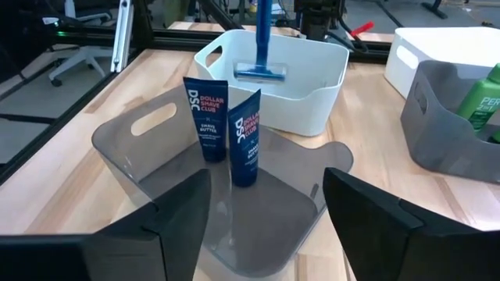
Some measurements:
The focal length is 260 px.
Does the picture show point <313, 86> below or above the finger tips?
above
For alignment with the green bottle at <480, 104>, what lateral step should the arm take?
right by 26.7 centimetres
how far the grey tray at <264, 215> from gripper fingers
15.5 centimetres
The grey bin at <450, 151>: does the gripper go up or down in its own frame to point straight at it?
down
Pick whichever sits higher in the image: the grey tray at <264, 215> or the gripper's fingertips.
the gripper's fingertips
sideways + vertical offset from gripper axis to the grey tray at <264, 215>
right by 0.5 centimetres, down by 10.4 centimetres
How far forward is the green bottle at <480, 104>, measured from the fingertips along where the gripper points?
20.2 centimetres
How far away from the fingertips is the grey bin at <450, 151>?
26.7 centimetres
